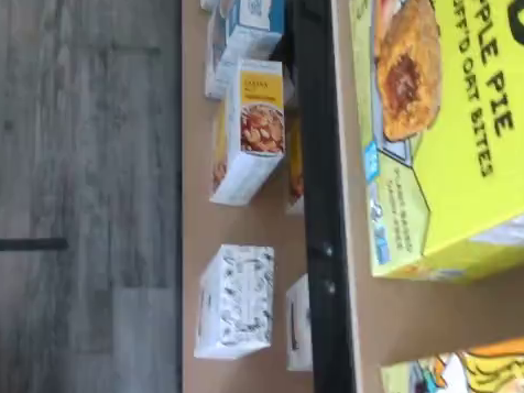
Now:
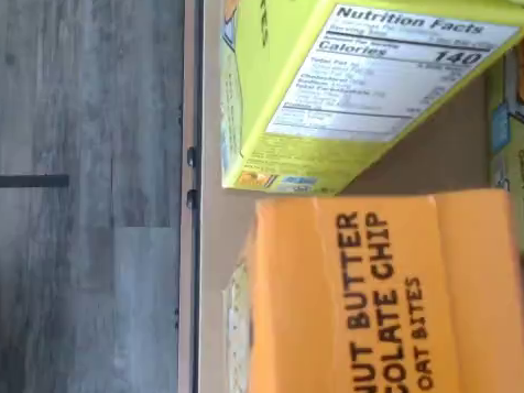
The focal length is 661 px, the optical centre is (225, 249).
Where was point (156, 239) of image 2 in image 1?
[154, 300]
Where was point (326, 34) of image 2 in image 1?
out of view
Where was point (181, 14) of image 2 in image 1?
[173, 87]
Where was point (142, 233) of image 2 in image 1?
[140, 295]
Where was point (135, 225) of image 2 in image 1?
[134, 286]
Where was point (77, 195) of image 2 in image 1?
[76, 258]
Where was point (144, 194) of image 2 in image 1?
[141, 257]
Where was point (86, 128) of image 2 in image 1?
[84, 193]
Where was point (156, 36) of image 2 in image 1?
[150, 107]
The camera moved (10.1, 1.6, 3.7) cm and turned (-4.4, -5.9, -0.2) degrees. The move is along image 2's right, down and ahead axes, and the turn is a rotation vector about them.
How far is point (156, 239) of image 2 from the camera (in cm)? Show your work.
Same point in image 1: (154, 300)
Lens distortion: small
With the camera's turn undone = (154, 300) rotated by (4.4, 5.9, 0.2) degrees = (222, 249)
Disparity in x = 222 - 156 = 66 px
Pixels from centre = 222 - 225 = -3 px
Depth = (focal length × move right - pixels from centre × move ahead) / disparity = (661 × 10.1 - (-3) × 3.7) / 66 = (6676.1 - (-11.1)) / 66 = 6687.2 / 66 = 101.3 cm
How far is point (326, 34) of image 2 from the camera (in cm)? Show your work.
Same point in image 1: out of view, so can't triangulate
Estimated depth ≈ 14.8 cm
